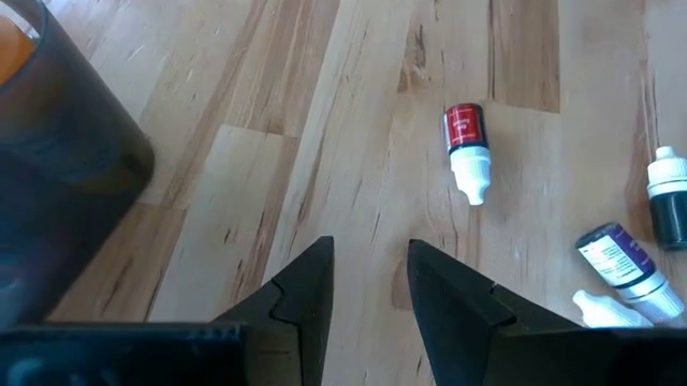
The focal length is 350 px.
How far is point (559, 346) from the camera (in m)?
0.045
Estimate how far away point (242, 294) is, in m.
0.153
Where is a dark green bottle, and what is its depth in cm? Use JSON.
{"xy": [668, 198], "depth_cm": 15.4}
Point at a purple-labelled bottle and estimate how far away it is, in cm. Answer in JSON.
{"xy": [625, 263], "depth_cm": 14.1}
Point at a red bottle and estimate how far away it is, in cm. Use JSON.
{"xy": [467, 148], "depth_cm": 16.3}
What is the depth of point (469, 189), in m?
0.160
